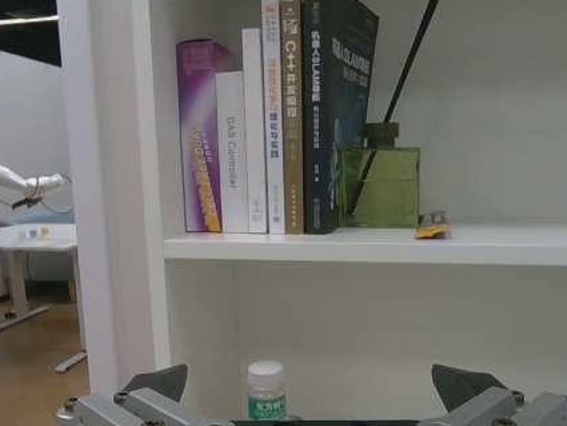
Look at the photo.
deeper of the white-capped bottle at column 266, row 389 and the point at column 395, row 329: the point at column 395, row 329
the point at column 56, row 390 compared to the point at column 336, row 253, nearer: the point at column 336, row 253
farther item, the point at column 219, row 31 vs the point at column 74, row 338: the point at column 74, row 338
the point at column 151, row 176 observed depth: 52.5 centimetres
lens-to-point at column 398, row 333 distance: 73.1 centimetres
